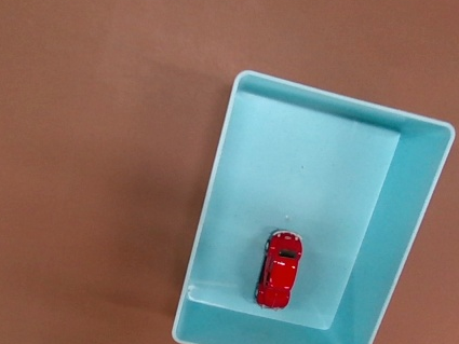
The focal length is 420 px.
Query: distance from camera to the blue box @ [337, 170] in inches?
Result: approximately 21.4 inches
Query: distance from camera to the glossy red toy @ [284, 247] in inches?
Result: approximately 21.2 inches
Query: need width of the glossy red toy @ [284, 247]
Give it in inches.
Result: approximately 1.7 inches
